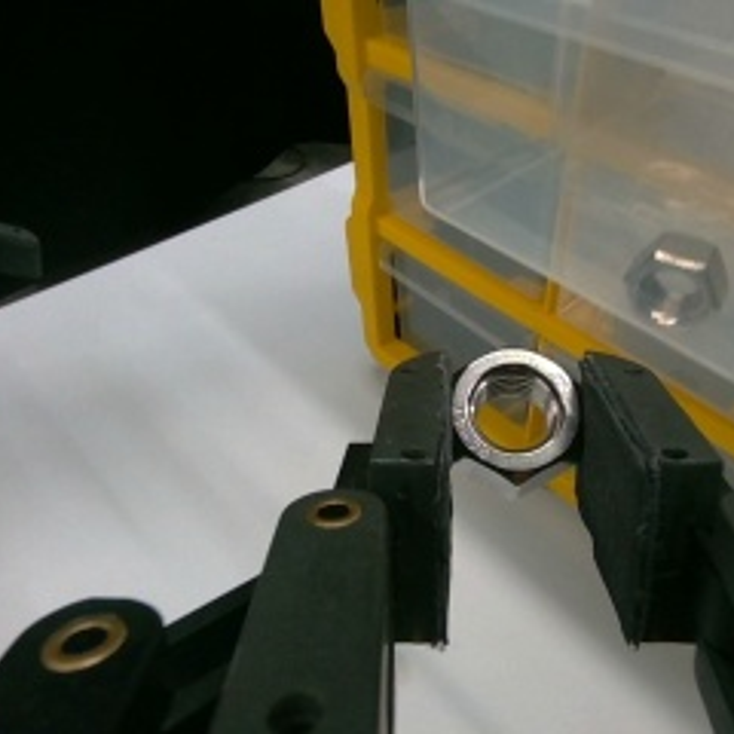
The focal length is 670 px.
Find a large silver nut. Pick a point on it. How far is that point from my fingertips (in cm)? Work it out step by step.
Where the fingertips would meet: pixel (512, 405), depth ≈ 11.2 cm
Large silver nut: pixel (674, 276), depth ≈ 14.9 cm
Ahead = object depth − fingertip depth = 14.9 − 11.2 = 3.7 cm
Right of the fingertips ≈ 3.9 cm
Down from the fingertips ≈ -2.7 cm
Straight-line distance = √(ahead² + right² + down²) = √(3.7² + 3.9² + (-2.7)²) = 6.0 cm
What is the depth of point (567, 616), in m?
0.329
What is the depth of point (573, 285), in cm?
17.2
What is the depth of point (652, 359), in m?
0.282
